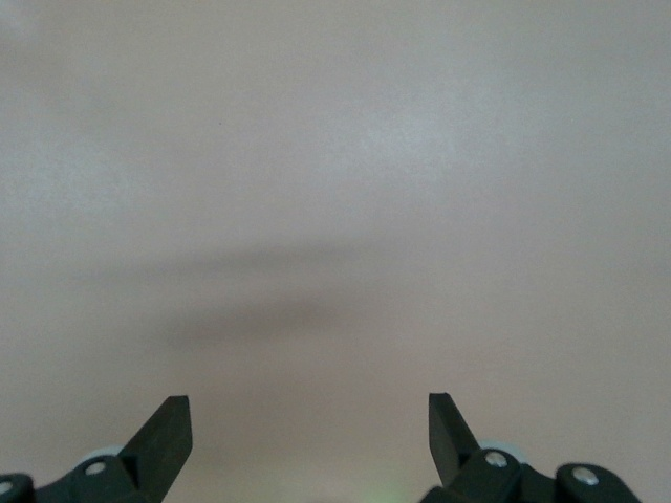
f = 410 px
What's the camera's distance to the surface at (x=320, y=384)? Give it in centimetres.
65.2
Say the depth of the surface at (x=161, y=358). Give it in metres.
0.650
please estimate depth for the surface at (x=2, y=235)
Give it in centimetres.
62.3
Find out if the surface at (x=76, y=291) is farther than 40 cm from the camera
Yes
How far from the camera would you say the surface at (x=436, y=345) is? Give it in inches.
25.0
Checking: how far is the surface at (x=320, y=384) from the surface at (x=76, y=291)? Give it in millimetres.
414
